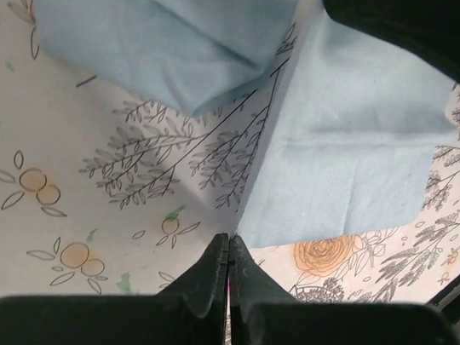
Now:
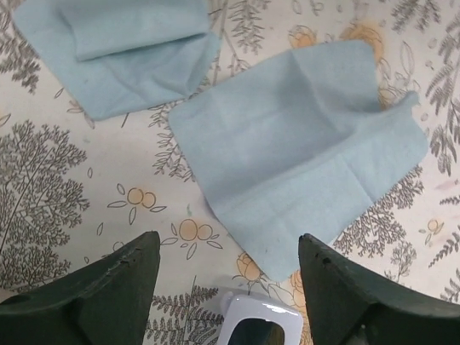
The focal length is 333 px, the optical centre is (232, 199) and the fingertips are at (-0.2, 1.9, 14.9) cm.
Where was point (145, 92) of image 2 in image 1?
[139, 71]
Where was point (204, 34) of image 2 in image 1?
[255, 66]
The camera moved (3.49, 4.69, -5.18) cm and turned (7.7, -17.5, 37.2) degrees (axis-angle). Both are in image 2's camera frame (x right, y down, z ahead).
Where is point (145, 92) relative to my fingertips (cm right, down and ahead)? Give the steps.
Match in image 1: (139, 71)
Lens distortion: small
Without the rotation = (139, 71) rotated by (-7.7, 17.5, -37.2) degrees = (199, 167)
Disparity in y = 167 - 92 = 75 px
Pixels from centre = 167 - 199 = -32 px
Depth = (focal length * move down - pixels from centre * move ahead) / disparity = (333 * 4.69 - (-32) * (-5.18)) / 75 = (1561.77 - 165.76) / 75 = 1396.01 / 75 = 18.6 cm
Right of the camera = (x - centre x) * depth / focal length = (145 - 232) * 18.6 / 333 = -4.9 cm
Down from the camera = (y - centre y) * depth / focal length = (92 - 199) * 18.6 / 333 = -6.0 cm
Offset = (right, down, depth) - fingertips = (-4.9, -6.0, 18.6) - (-0.2, 1.9, 14.9) = (-4.7, -7.9, 3.7) cm
Between the fingers? no
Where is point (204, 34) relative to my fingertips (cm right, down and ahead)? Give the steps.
Match in image 1: (255, 66)
Lens distortion: small
Without the rotation = (255, 66) rotated by (-7.7, 17.5, -37.2) degrees = (279, 91)
Disparity in x = 279 - 204 = 75 px
Pixels from centre = 279 - 232 = 47 px
Depth = (focal length * move right - pixels from centre * move ahead) / disparity = (333 * 3.49 - 47 * (-5.18)) / 75 = (1162.17 - (-243.46)) / 75 = 1405.63 / 75 = 18.7 cm
Right of the camera = (x - centre x) * depth / focal length = (204 - 232) * 18.7 / 333 = -1.6 cm
Down from the camera = (y - centre y) * depth / focal length = (34 - 199) * 18.7 / 333 = -9.3 cm
Offset = (right, down, depth) - fingertips = (-1.6, -9.3, 18.7) - (-0.2, 1.9, 14.9) = (-1.4, -11.2, 3.8) cm
Between the fingers? no
